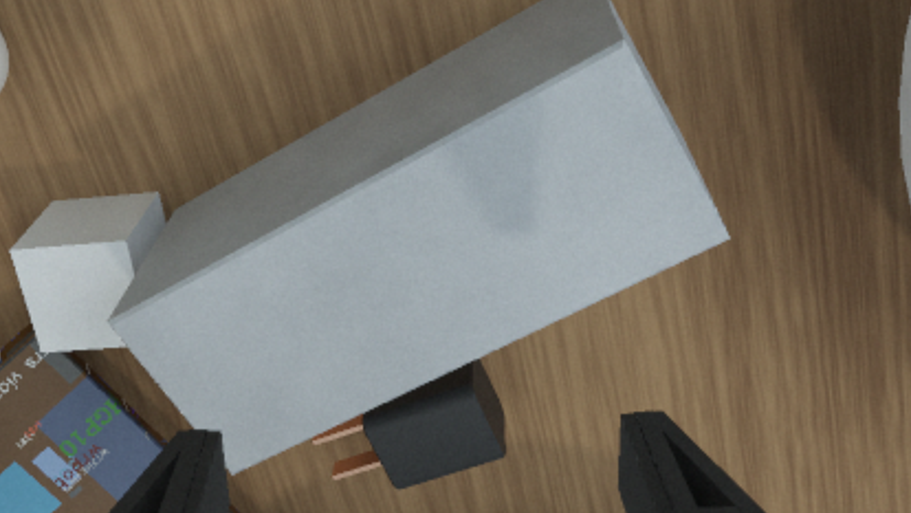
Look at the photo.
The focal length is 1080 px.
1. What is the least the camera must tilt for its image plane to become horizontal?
roughly 27°
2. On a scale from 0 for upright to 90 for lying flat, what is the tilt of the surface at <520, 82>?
roughly 1°
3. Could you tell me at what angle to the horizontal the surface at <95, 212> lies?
roughly 90°
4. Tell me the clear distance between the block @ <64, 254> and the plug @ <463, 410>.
roughly 52 millimeters
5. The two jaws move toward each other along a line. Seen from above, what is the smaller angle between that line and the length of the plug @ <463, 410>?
roughly 21°
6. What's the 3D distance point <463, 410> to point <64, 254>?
roughly 105 millimeters
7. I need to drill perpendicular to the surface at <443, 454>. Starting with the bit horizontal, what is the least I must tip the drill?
roughly 90°
